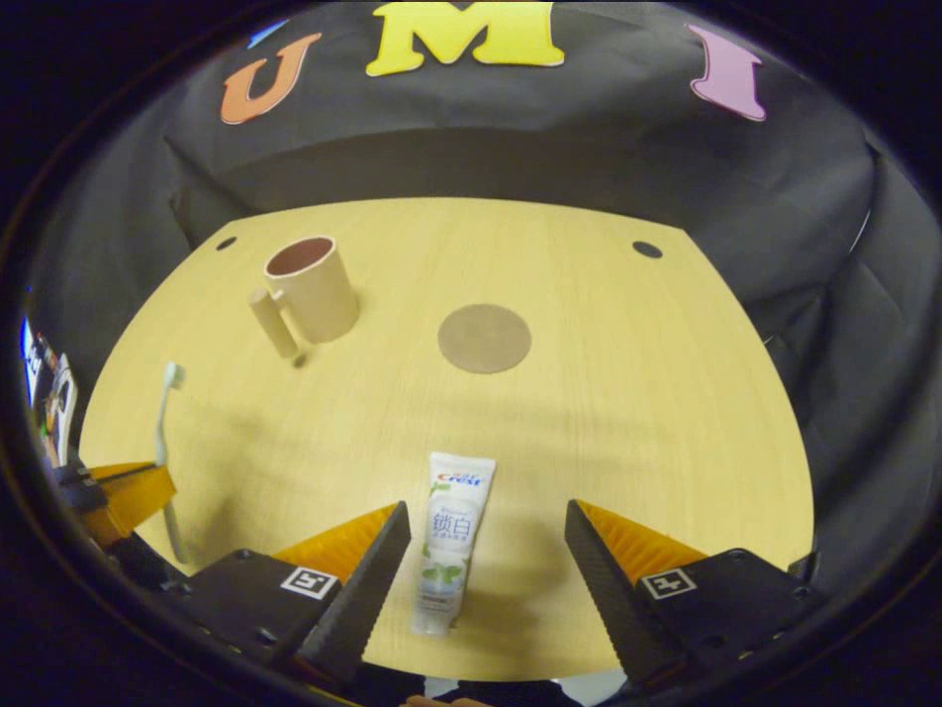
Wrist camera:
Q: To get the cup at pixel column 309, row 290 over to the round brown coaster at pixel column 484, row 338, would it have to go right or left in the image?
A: right
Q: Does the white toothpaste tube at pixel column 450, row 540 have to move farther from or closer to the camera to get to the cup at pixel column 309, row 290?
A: farther
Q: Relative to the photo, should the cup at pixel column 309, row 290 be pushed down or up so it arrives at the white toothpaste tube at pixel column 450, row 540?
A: down
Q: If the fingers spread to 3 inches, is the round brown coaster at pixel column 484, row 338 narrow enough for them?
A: nope
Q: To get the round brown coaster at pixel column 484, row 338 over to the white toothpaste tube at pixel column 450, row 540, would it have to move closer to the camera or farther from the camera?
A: closer
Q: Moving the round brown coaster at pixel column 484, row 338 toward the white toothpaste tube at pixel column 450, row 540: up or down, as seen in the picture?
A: down
